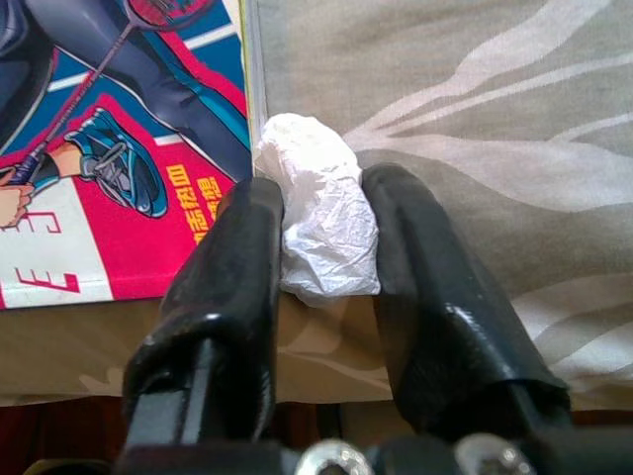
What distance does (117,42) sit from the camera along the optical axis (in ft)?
0.360

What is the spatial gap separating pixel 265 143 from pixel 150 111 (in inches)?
1.36

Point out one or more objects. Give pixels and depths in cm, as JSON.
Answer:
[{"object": "crumpled white paper wad", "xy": [321, 223], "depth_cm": 8.4}, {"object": "bed sheet", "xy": [475, 119], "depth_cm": 9.8}, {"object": "magazine", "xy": [120, 148], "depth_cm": 11.6}]

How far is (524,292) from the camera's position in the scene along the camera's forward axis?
0.313 feet

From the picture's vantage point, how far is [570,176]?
0.092 metres

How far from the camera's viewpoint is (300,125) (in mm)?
108

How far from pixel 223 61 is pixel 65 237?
7.3 centimetres

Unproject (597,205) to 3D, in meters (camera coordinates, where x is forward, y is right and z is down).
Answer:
(0.089, 0.063, -0.007)

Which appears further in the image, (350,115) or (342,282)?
(350,115)

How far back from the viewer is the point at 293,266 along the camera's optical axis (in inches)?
3.33

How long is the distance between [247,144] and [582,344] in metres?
0.096

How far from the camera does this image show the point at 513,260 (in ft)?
0.308

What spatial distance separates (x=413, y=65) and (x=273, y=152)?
0.042 metres

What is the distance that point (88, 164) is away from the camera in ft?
0.390

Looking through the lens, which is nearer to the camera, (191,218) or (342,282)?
(342,282)

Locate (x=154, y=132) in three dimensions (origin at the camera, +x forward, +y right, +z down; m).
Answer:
(0.112, -0.046, -0.029)

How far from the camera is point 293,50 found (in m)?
0.104

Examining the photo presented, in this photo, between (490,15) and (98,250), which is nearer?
(490,15)
